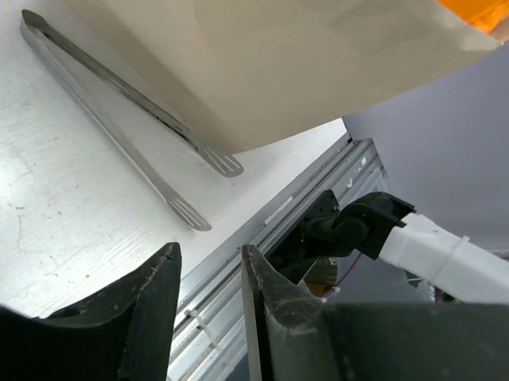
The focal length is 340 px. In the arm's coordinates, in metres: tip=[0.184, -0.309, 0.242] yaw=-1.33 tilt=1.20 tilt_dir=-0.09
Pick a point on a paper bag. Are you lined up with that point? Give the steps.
Paper bag: pixel (255, 72)
Where the gripper would land if lowered straight down: (62, 266)
Gap right in the image ≈ 0.080 m
Gap up in the image ≈ 0.147 m
Image right, in the arm's axes = (cos(yaw), sin(yaw)) = (cos(-1.33), sin(-1.33)) = (0.238, -0.971)
Image up, in the arm's axes = (-sin(yaw), cos(yaw)) = (0.971, 0.238)
Move = gap right × image right + gap up × image up = 0.080 × (0.238, -0.971) + 0.147 × (0.971, 0.238) = (0.162, -0.043) m
Target = tip + move = (0.184, -0.309) + (0.162, -0.043) = (0.346, -0.352) m
Length of the move = √(0.162² + (-0.043)²) = 0.168 m
Lined up (within 0.02 m)? 0.168 ≥ 0.02, so no
